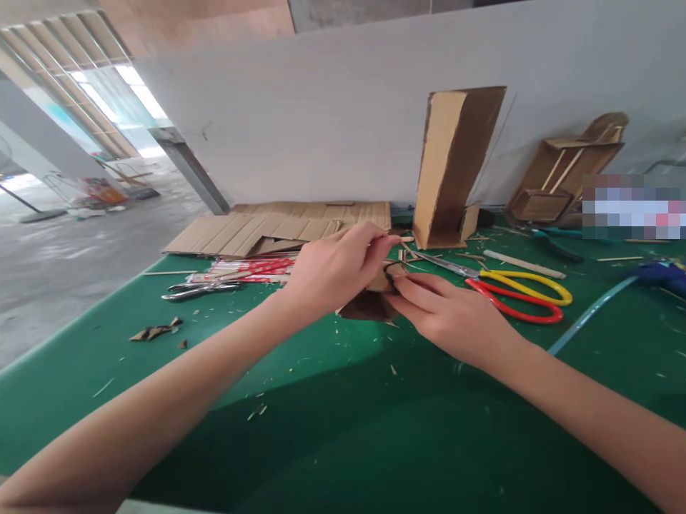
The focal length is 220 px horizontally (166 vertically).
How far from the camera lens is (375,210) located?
527 millimetres

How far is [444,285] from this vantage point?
0.654 ft

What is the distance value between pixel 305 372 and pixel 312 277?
0.171 m

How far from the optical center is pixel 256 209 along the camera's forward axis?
1.991 feet

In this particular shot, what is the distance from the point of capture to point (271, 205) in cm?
61.6

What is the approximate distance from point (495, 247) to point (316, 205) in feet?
1.414

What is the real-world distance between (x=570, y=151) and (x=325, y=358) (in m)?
0.574

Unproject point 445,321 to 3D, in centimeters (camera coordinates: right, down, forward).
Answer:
(8.5, 7.1, 17.9)

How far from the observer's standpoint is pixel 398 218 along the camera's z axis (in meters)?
0.529

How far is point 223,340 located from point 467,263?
0.376m

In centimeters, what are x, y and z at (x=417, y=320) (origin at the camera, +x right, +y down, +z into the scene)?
(6.7, 7.4, 19.4)

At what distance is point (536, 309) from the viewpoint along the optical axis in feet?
0.906

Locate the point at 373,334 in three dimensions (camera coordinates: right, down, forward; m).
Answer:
(0.041, 0.134, 0.292)

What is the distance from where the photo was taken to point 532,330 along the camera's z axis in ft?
0.856

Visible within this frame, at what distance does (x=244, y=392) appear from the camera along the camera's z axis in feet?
0.832

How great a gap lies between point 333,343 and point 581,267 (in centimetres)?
42.4

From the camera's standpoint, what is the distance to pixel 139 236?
2172 mm
